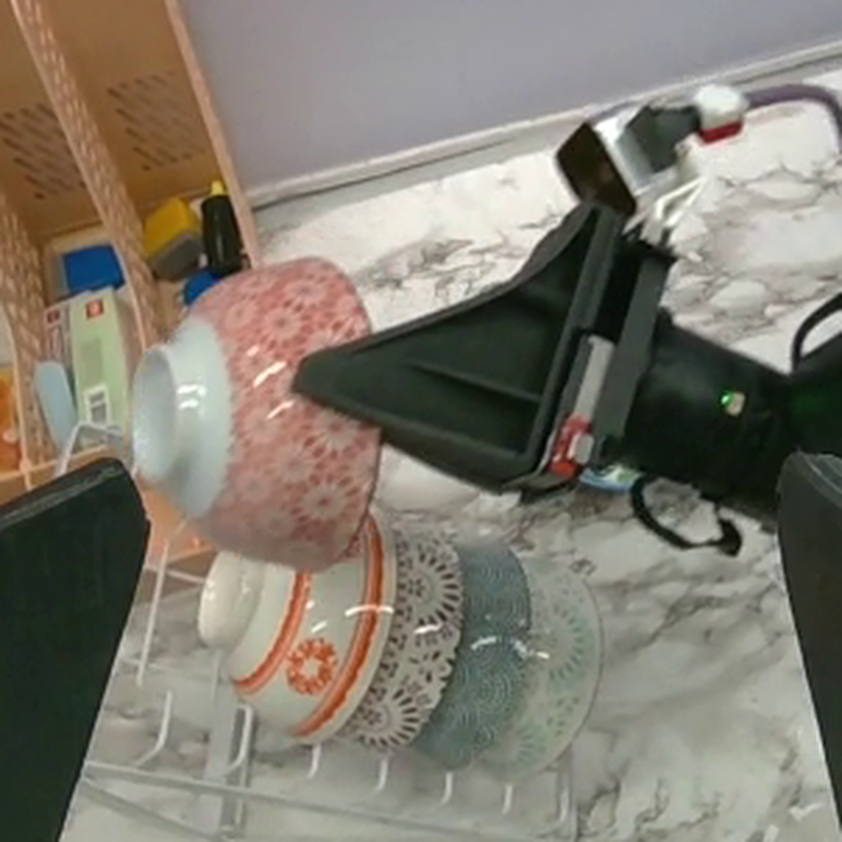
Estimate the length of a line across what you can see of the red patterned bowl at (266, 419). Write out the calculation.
True span ≈ 9.8 cm
Opposite edges: (239, 275), (265, 558)
Span in the image = √((265 − 239)² + (558 − 275)²) = 284 px
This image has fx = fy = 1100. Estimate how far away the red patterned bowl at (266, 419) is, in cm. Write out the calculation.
Distance = focal length × true span / span in the image = 1100 × 9.8 / 284 = 38.0 cm
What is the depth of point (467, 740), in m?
0.51
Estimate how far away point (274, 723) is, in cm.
48.0
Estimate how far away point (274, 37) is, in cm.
77.3
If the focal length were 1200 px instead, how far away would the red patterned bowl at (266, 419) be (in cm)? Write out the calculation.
Distance = focal length × true span / span in the image = 1200 × 9.8 / 284 = 41.4 cm
